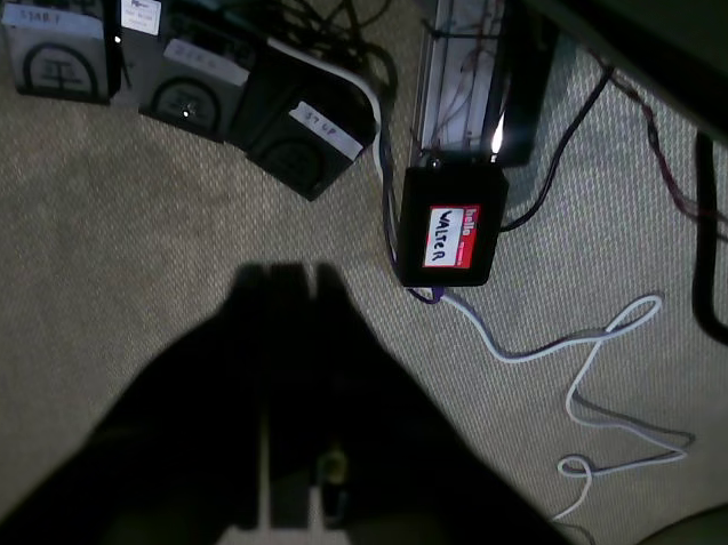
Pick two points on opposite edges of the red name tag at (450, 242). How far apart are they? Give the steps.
Real size ~ 6.9 cm
Opposite edges: (447, 267), (455, 206)
Apparent size = sqrt((455 - 447)**2 + (267 - 206)**2) = 62 px
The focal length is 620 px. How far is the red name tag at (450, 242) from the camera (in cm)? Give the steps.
Depth = focal length * real size / apparent size = 620 * 6.9 / 62 = 69.0 cm
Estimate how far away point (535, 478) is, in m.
1.13
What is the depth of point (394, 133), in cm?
67.4
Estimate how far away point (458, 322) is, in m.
0.87
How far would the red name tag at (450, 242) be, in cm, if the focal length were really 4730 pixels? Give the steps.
Depth = focal length * real size / apparent size = 4730 * 6.9 / 62 = 526.4 cm
